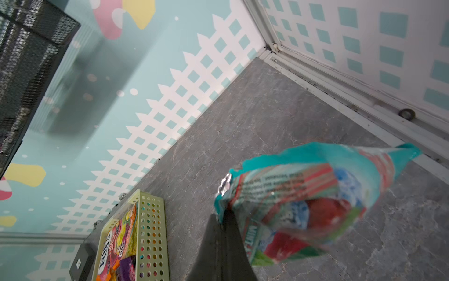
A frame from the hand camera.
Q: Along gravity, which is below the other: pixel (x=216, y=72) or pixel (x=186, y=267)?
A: pixel (x=186, y=267)
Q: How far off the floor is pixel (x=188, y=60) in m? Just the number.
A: 0.130
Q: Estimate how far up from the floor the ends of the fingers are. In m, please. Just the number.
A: 0.202
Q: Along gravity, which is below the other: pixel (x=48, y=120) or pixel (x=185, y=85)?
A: pixel (x=185, y=85)
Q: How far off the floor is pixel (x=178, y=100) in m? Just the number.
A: 0.076
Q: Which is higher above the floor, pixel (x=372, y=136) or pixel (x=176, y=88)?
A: pixel (x=176, y=88)
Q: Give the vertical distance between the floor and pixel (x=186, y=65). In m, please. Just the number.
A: 0.125
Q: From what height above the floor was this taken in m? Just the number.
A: 0.286
